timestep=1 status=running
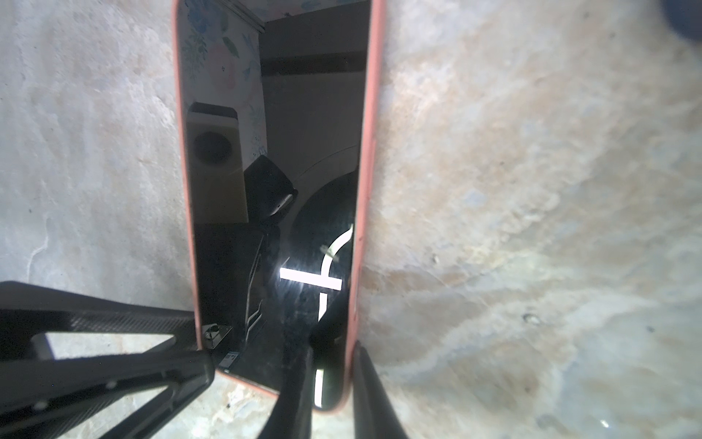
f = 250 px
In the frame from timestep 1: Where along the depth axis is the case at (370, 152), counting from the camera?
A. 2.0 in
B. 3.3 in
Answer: B
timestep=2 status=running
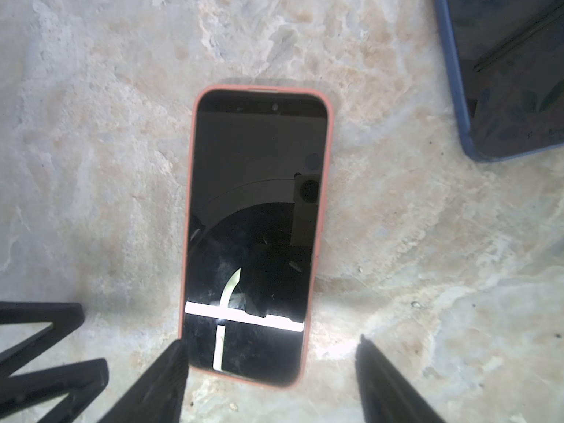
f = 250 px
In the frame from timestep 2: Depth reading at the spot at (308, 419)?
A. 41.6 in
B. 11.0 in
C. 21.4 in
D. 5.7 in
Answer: D
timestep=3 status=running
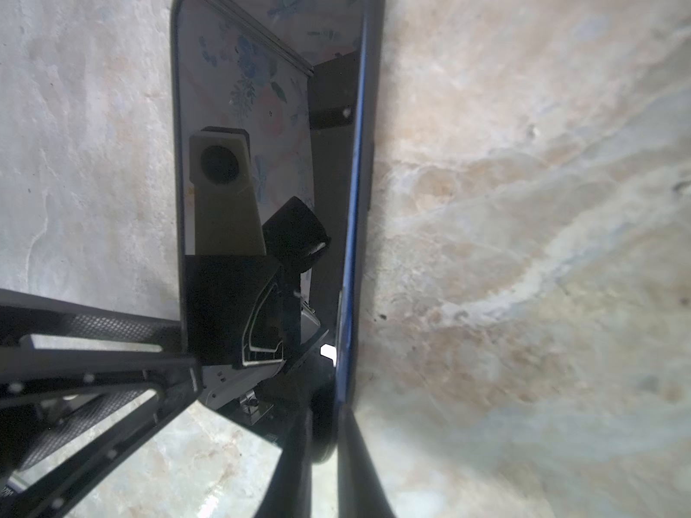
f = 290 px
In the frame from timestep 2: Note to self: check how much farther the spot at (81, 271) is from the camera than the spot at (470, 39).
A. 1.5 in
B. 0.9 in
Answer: A
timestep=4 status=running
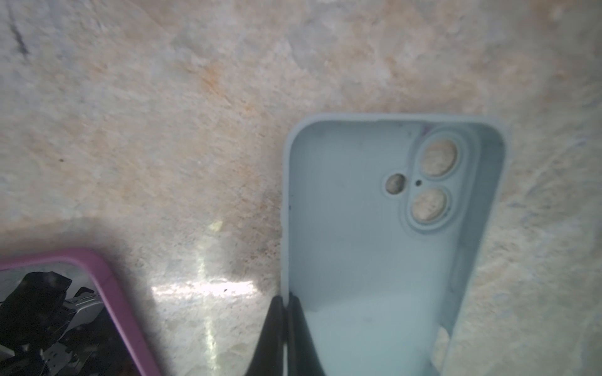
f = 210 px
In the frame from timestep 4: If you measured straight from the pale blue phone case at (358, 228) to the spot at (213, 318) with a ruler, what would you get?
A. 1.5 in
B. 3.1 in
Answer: B
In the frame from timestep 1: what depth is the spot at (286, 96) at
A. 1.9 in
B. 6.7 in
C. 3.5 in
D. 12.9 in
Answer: C
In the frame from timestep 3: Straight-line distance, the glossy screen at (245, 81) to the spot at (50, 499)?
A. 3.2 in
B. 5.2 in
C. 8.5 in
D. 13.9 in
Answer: B
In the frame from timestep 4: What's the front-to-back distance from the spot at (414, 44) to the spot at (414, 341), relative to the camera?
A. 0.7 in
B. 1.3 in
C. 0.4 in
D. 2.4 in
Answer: B
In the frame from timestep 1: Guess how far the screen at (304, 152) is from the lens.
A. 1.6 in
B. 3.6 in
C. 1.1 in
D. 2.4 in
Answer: B
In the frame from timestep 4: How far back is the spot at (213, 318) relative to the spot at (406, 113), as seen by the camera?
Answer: 0.9 in
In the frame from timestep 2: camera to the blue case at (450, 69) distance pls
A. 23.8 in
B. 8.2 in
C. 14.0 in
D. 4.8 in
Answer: D
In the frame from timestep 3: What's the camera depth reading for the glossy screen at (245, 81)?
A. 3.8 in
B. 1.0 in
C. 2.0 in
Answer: A
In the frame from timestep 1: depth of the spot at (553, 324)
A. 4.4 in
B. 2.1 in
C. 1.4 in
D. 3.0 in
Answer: D
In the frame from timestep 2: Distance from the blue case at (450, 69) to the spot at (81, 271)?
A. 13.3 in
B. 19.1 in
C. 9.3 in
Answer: C
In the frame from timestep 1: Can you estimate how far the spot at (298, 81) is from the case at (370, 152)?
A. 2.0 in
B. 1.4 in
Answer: B
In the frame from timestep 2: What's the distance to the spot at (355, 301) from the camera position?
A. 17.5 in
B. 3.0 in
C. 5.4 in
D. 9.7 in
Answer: C
